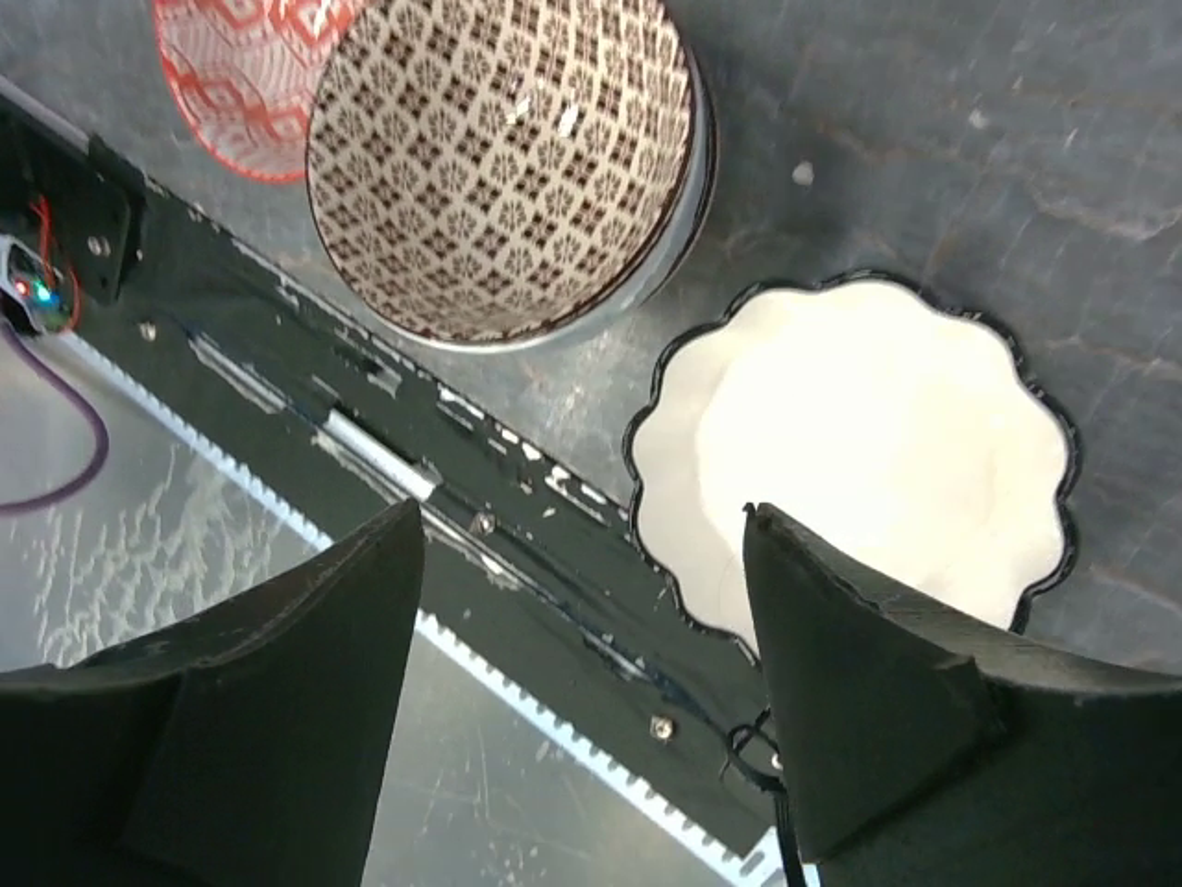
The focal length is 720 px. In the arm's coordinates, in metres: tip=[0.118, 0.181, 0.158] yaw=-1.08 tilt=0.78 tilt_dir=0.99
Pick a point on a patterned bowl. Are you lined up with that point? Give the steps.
Patterned bowl: pixel (506, 148)
Where the gripper would land, going straight down: (746, 414)
Error right in the picture: about -0.075 m
Error up in the picture: about 0.095 m
Picture right, in the arm's axes = (cos(yaw), sin(yaw)) = (cos(-1.08), sin(-1.08)) = (0.471, -0.882)
Picture up, in the arm's axes = (-sin(yaw), cos(yaw)) = (0.882, 0.471)
Move = error right * picture right + error up * picture up = -0.075 * (0.471, -0.882) + 0.095 * (0.882, 0.471) = (0.048, 0.111) m
New position = tip + move = (0.118, 0.181) + (0.048, 0.111) = (0.166, 0.292) m
Length of the move = sqrt(0.048^2 + 0.111^2) = 0.121 m
Lined up (within 0.02 m)? 0.121 >= 0.02, so no
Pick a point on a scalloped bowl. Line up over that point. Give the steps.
Scalloped bowl: pixel (876, 414)
Where the gripper would land, going straight down: (746, 414)
Error right in the picture: about 0.047 m
Error up in the picture: about 0.003 m
Picture right, in the arm's axes = (cos(yaw), sin(yaw)) = (cos(-1.08), sin(-1.08)) = (0.471, -0.882)
Picture up, in the arm's axes = (-sin(yaw), cos(yaw)) = (0.882, 0.471)
Move = error right * picture right + error up * picture up = 0.047 * (0.471, -0.882) + 0.003 * (0.882, 0.471) = (0.025, -0.040) m
New position = tip + move = (0.118, 0.181) + (0.025, -0.040) = (0.143, 0.141) m
Length of the move = sqrt(0.025^2 + (-0.040)^2) = 0.047 m
Already lined up (within 0.02 m)? 0.047 >= 0.02, so no
